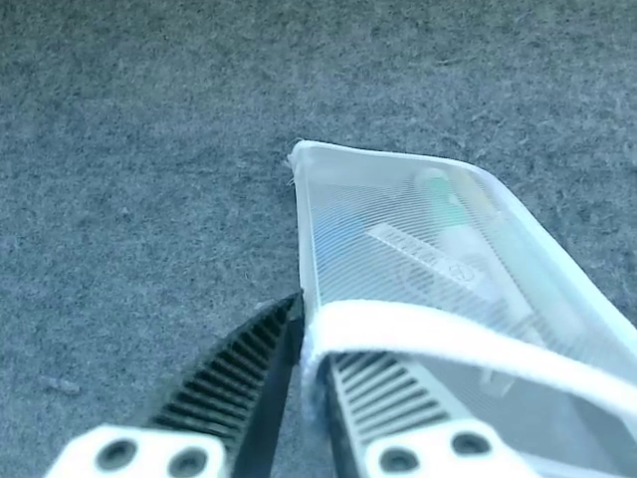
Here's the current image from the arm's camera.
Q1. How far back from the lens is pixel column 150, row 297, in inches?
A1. 11.7

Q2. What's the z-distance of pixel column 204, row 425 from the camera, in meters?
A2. 0.085

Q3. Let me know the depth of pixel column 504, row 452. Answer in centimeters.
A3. 7.2

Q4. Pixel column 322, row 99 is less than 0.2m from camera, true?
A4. Nope

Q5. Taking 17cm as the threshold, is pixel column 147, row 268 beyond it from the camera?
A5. Yep

